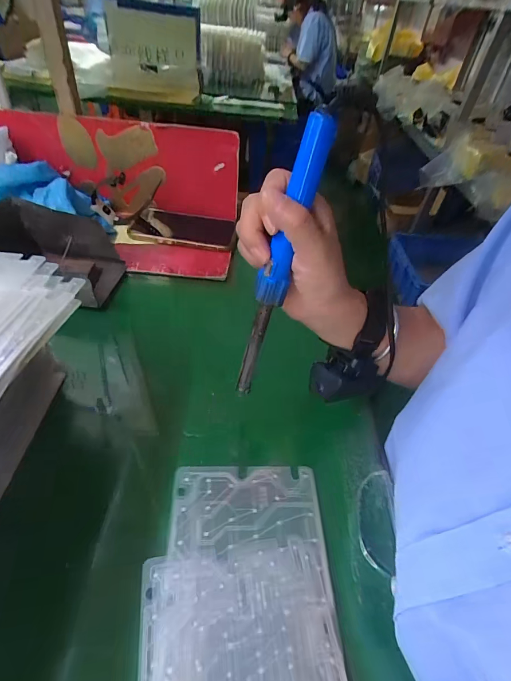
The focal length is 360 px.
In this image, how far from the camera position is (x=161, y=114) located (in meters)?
1.226

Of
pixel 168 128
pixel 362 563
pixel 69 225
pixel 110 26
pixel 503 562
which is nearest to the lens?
pixel 503 562

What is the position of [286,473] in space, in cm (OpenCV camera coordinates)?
(2.7, 11.7, 31.5)

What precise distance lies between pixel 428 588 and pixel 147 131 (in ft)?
1.959

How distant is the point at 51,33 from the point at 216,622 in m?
0.698

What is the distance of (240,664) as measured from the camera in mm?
225

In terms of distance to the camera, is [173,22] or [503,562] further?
[173,22]

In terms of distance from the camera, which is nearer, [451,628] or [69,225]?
[451,628]

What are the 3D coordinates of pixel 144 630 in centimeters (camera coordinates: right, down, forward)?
(-7.2, 18.9, 23.4)

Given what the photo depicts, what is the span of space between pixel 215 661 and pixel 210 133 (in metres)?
0.596

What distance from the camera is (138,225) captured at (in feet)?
1.955

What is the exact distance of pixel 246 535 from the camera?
27.7 cm

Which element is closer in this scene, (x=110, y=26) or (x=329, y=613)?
(x=329, y=613)

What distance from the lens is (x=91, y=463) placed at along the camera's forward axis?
0.446m

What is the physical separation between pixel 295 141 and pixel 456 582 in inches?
56.80

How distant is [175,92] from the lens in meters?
1.157

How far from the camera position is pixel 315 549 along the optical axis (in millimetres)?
274

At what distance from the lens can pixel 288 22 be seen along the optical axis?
5.726 feet

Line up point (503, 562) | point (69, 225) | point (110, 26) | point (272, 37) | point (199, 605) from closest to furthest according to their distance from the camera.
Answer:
point (503, 562), point (199, 605), point (69, 225), point (110, 26), point (272, 37)

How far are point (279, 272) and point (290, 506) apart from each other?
190mm

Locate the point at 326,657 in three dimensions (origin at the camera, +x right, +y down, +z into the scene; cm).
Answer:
(4.5, 20.3, 23.0)

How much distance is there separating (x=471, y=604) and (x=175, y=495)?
209 millimetres

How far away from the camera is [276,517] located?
0.289m
